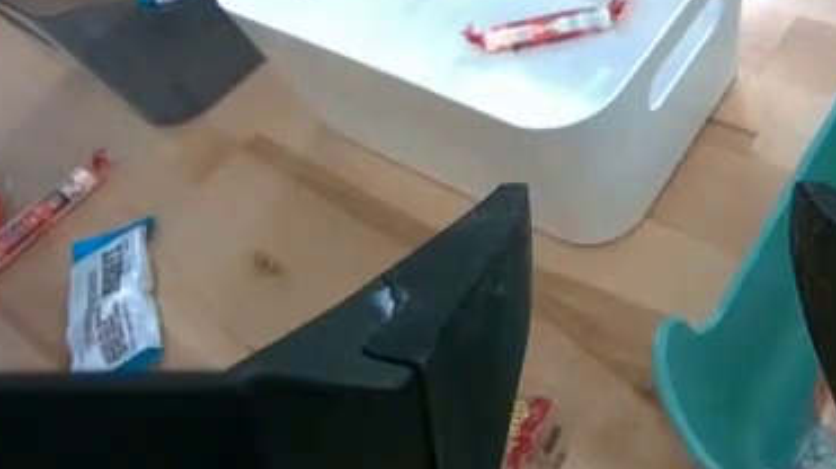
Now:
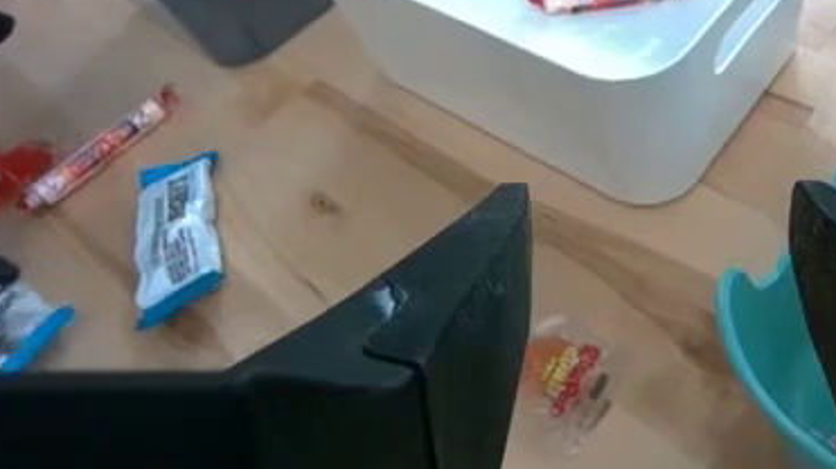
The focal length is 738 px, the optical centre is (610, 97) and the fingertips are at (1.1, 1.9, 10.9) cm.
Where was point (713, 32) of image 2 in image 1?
[644, 70]
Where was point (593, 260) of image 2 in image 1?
[545, 305]
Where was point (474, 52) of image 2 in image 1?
[410, 104]
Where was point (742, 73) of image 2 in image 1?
[681, 104]
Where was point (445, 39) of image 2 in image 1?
[379, 91]
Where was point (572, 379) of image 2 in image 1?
[524, 434]
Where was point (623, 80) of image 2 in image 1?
[556, 127]
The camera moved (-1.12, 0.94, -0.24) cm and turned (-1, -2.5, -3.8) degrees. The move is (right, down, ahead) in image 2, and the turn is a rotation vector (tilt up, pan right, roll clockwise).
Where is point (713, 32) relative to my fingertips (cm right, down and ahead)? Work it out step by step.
Same point in image 1: (644, 70)
Lens distortion: small
With the camera's turn undone = (644, 70) rotated by (1, 2.5, 3.8) degrees = (679, 60)
Shift in x = 679 - 713 = -34 px
Pixels from centre = 679 - 610 = 69 px
Depth = (focal length * move right - pixels from centre * move ahead) / shift = (738 * (-1.12) - 69 * (-0.24)) / (-34) = (-826.56 - (-16.56)) / (-34) = -810 / (-34) = 23.8 cm
Right of the camera = (x - centre x) * depth / focal length = (713 - 610) * 23.8 / 738 = 3.3 cm
Down from the camera = (y - centre y) * depth / focal length = (32 - 97) * 23.8 / 738 = -2.1 cm
From the fingertips = (right, down, depth) - fingertips = (3.3, -2.1, 23.8) - (1.1, 1.9, 10.9) = (2.2, -4.0, 12.9) cm
Between the fingers? no
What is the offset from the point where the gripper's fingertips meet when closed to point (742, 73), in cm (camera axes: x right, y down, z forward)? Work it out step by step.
Same point in image 1: (681, 104)
Lens distortion: small
With the camera's turn undone = (681, 104) rotated by (1, 2.5, 3.8) degrees = (713, 97)
Shift in x = 713 - 742 = -29 px
Pixels from centre = 713 - 610 = 103 px
Depth = (focal length * move right - pixels from centre * move ahead) / shift = (738 * (-1.12) - 103 * (-0.24)) / (-29) = (-826.56 - (-24.72)) / (-29) = -801.84 / (-29) = 27.6 cm
Right of the camera = (x - centre x) * depth / focal length = (742 - 610) * 27.6 / 738 = 4.9 cm
Down from the camera = (y - centre y) * depth / focal length = (73 - 97) * 27.6 / 738 = -0.9 cm
From the fingertips = (right, down, depth) - fingertips = (4.9, -0.9, 27.6) - (1.1, 1.9, 10.9) = (3.8, -2.8, 16.7) cm
Between the fingers? no
